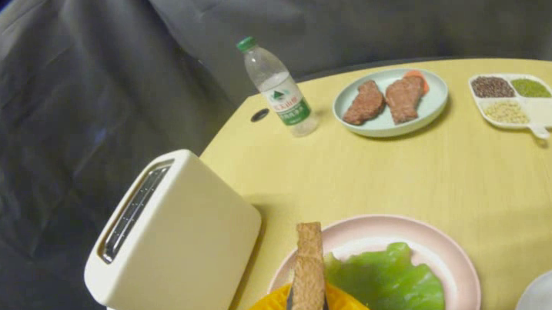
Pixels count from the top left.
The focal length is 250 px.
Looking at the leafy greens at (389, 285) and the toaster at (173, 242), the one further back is the toaster.
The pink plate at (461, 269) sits 151mm from the camera.
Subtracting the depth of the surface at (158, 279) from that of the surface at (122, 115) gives 495mm.
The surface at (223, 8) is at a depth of 624mm.
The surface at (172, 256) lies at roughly 224mm from the camera.
